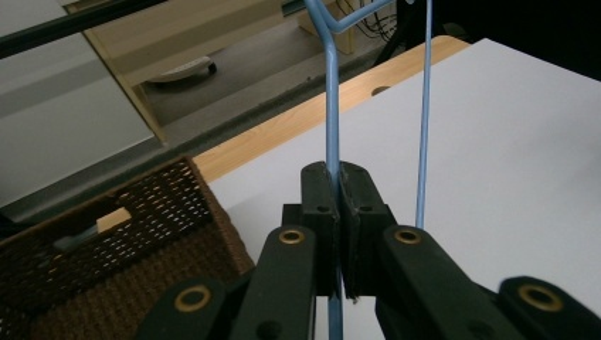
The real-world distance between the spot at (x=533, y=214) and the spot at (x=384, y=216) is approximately 38 cm.
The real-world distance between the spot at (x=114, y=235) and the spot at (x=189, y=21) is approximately 115 cm.
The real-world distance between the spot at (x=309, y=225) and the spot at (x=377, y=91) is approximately 55 cm.
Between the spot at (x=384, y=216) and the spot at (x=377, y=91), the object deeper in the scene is the spot at (x=377, y=91).
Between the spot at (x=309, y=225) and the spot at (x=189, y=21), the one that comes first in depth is the spot at (x=309, y=225).
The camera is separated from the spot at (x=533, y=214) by 36 cm.
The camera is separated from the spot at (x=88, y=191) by 135 cm.
